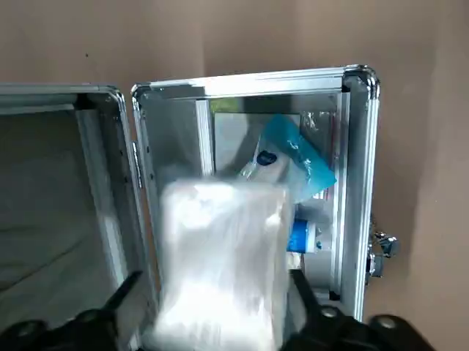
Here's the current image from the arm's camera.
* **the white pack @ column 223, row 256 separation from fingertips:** 1.5 centimeters
